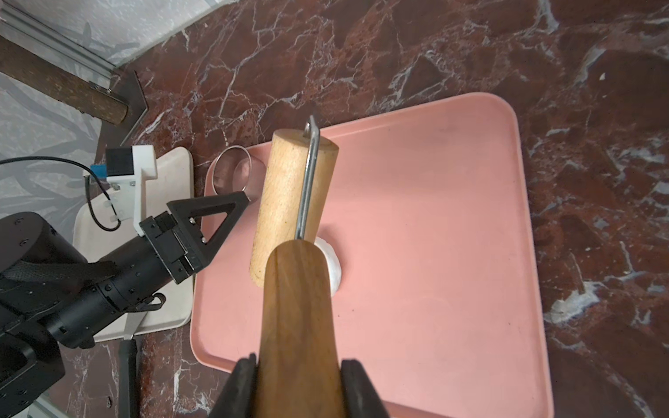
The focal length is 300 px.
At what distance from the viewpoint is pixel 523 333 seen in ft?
0.833

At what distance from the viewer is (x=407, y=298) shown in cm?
29.3

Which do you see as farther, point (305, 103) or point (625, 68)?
point (305, 103)

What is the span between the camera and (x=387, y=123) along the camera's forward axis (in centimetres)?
33.2

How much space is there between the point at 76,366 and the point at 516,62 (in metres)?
0.805

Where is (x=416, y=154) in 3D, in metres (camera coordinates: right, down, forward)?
(0.081, -0.052, 0.314)

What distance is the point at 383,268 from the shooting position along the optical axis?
307 mm

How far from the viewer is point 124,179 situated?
0.907 ft

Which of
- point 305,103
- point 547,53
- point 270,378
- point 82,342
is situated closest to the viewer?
point 270,378

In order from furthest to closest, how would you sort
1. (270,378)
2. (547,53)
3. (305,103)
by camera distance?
1. (305,103)
2. (547,53)
3. (270,378)

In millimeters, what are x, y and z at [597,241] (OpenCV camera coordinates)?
(192, 22, 249)

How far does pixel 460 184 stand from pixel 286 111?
0.236 meters

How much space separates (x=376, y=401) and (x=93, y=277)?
0.865 feet

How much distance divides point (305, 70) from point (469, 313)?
0.326 m

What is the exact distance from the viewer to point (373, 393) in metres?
0.079

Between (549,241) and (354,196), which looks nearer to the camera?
(549,241)

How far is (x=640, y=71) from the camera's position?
25.7cm

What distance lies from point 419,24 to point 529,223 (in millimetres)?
227

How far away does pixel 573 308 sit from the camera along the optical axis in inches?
9.75

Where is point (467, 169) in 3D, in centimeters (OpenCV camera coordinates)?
(12.0, -3.5, 29.2)

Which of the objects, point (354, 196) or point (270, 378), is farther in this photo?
point (354, 196)

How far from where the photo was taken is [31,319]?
0.676 ft

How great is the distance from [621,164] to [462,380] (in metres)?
0.196
